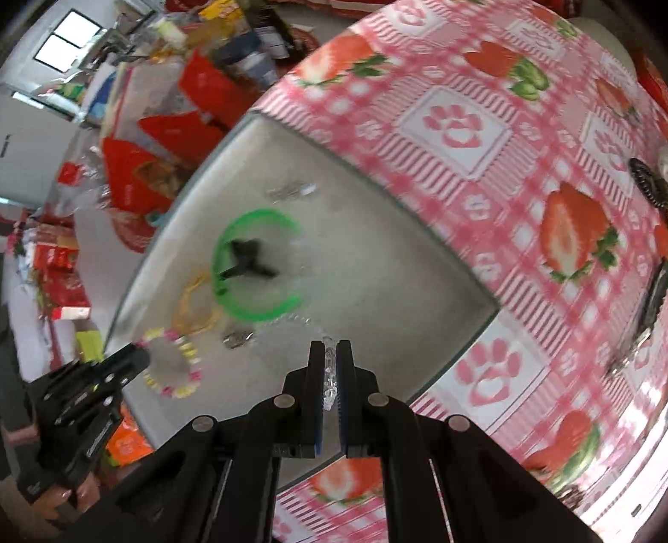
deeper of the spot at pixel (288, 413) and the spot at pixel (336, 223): The spot at pixel (336, 223).
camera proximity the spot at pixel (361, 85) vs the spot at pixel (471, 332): The spot at pixel (471, 332).
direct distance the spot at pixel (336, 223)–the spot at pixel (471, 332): 107mm.
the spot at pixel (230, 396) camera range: 179mm.
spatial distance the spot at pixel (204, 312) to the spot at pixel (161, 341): 66mm.
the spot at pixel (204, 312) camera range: 192mm.
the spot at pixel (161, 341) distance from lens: 201mm.
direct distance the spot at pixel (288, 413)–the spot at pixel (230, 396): 143mm.
